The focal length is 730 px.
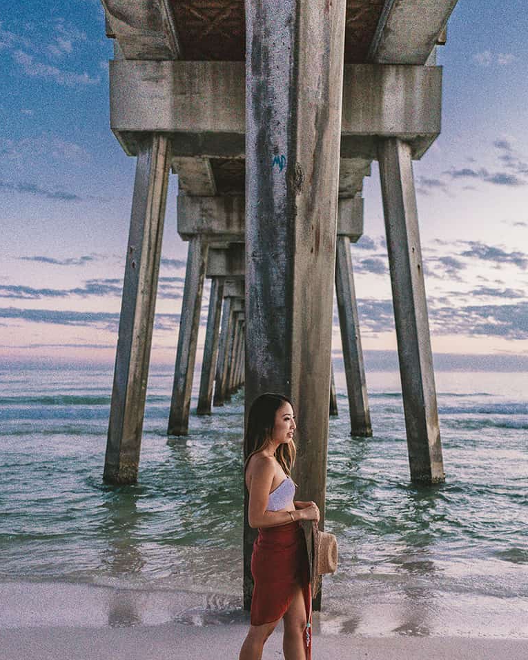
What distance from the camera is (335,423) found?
2142cm

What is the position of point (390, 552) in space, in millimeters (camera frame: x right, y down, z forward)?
(1045, 1844, 5875)

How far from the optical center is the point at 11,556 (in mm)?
5686

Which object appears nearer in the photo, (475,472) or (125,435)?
(125,435)

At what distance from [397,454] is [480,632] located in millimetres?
10053

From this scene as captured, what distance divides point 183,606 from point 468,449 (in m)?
12.3

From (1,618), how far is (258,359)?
6.64 ft

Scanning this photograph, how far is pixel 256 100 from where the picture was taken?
12.3 ft

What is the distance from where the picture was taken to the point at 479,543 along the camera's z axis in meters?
6.23

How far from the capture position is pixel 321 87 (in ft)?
12.2

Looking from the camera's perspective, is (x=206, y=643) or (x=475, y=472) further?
(x=475, y=472)

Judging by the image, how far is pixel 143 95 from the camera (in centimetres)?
934

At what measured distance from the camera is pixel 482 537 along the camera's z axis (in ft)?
21.3

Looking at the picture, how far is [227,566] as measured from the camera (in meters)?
5.29

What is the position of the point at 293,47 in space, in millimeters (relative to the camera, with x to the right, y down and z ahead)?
(147, -1378, 3667)

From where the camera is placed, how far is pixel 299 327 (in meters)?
3.63

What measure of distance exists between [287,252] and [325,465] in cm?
110

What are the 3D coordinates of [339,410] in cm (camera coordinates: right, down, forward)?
(341, 365, 3241)

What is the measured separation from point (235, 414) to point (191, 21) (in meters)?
17.4

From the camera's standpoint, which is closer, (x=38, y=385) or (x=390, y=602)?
(x=390, y=602)

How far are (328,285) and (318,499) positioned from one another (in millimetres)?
1111

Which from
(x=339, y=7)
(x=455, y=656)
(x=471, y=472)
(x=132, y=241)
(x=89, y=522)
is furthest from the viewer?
(x=471, y=472)

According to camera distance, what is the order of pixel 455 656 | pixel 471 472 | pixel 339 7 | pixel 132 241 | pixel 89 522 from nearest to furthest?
pixel 455 656 → pixel 339 7 → pixel 89 522 → pixel 132 241 → pixel 471 472
